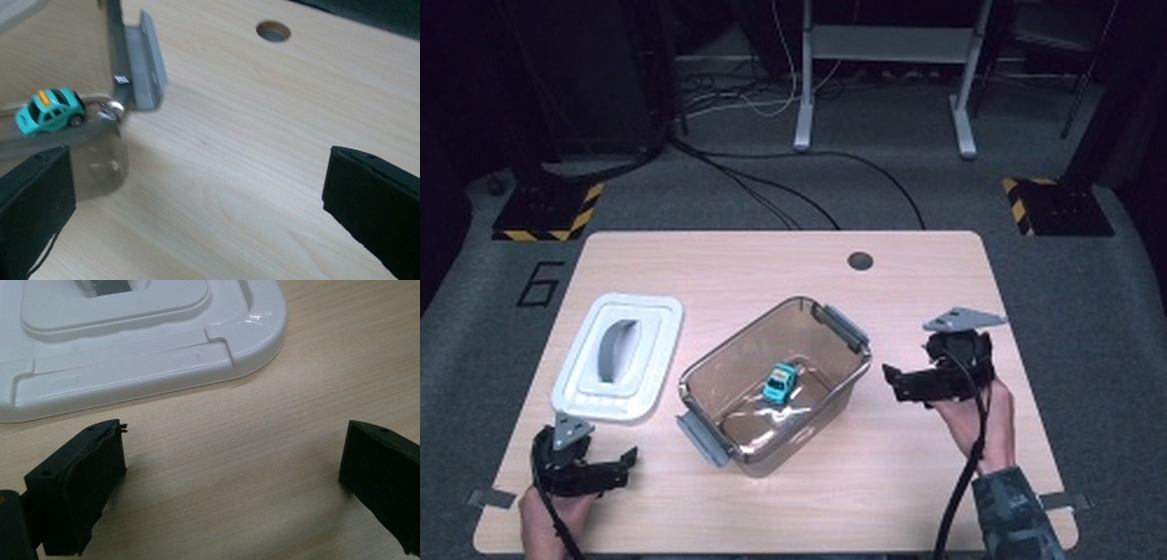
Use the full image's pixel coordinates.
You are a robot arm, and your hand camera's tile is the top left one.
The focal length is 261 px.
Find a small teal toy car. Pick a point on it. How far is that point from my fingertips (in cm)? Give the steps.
Where the fingertips would meet: pixel (195, 151), depth ≈ 11.2 cm
Small teal toy car: pixel (50, 111), depth ≈ 25.2 cm
Forward = object depth − fingertip depth = 25.2 − 11.2 = 14.0 cm
Right of the fingertips ≈ -13.0 cm
Down from the fingertips ≈ -3.0 cm
Straight-line distance = √(forward² + right² + down²) = √(14.0² + (-13.0)² + (-3.0)²) = 19.3 cm
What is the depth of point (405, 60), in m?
0.34
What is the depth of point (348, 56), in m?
0.35
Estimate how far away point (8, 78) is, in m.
0.32
